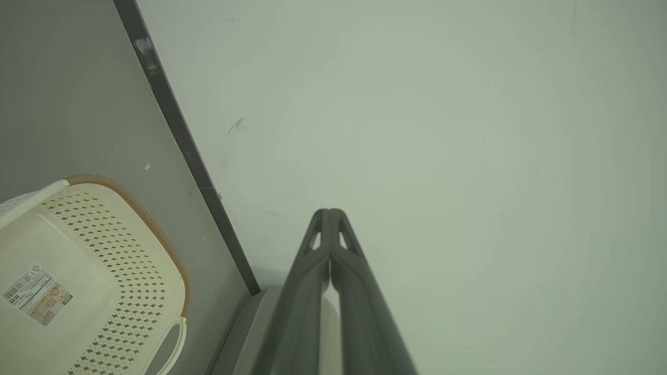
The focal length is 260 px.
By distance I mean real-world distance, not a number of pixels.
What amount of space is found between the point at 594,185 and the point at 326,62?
59.4cm

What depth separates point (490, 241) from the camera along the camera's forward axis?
24.13 inches

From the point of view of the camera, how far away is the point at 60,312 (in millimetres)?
345

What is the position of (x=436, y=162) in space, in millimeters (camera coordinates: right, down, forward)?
(219, -40, 540)

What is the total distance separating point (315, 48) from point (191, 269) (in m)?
0.578

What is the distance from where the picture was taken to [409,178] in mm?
571

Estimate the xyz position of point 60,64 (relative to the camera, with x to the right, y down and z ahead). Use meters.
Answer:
(-0.427, -0.184, 0.370)

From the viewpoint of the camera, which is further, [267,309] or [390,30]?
[267,309]

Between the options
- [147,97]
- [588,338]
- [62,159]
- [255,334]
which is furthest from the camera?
[588,338]

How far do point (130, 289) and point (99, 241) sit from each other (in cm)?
10.3

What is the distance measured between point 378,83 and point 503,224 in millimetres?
431

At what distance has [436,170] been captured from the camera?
549 mm

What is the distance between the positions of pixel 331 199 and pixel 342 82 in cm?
27.7

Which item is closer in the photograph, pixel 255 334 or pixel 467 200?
pixel 467 200

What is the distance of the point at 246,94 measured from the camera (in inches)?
20.83

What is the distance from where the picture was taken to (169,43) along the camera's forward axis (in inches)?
19.55

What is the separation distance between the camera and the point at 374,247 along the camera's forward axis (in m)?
0.690

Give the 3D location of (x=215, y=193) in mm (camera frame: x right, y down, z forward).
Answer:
(-310, 31, 679)

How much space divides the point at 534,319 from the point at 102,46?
123.2 cm

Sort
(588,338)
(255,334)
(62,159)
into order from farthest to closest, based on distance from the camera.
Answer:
(588,338) → (255,334) → (62,159)

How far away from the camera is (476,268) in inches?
26.13

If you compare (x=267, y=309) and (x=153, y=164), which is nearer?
(x=153, y=164)

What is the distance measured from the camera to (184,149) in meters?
0.615
